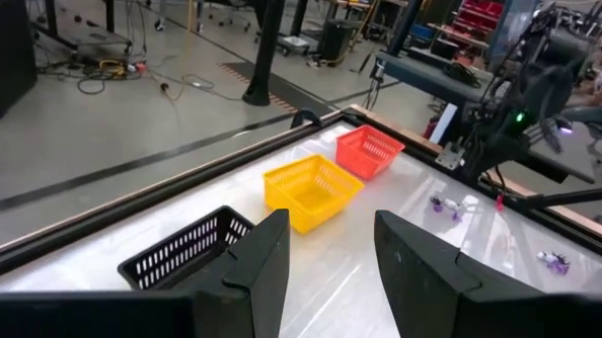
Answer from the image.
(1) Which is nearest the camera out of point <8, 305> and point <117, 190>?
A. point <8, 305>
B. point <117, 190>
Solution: A
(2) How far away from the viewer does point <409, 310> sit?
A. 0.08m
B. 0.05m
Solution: A
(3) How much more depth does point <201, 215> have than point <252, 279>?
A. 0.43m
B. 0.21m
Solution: A
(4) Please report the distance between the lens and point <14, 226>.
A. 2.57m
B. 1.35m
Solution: B
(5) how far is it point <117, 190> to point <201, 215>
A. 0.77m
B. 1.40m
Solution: B
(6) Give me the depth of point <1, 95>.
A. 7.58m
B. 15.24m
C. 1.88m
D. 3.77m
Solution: C
